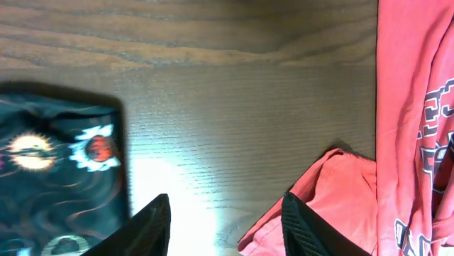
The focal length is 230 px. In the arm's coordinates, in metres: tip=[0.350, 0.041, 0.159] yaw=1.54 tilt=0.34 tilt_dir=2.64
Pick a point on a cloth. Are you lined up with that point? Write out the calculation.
Cloth: at (335, 187)
Where the gripper would land: (201, 138)
Offset right in the image ≈ 0.167 m
Offset up in the image ≈ -0.065 m
Image right, in the arm's axes = (cos(yaw), sin(yaw)) = (cos(1.54), sin(1.54)) = (0.031, 1.000)
Image up, in the arm's axes = (-sin(yaw), cos(yaw)) = (-1.000, 0.031)
Move = offset right × image right + offset up × image up = 0.167 × (0.031, 1.000) + (-0.065) × (-1.000, 0.031) = (0.070, 0.165) m
New position = tip + move = (0.350, 0.041) + (0.070, 0.165) = (0.420, 0.206) m
Distance to move = √(0.070² + 0.165²) = 0.179 m
Lined up (within 0.02 m)? 0.179 ≥ 0.02, so no
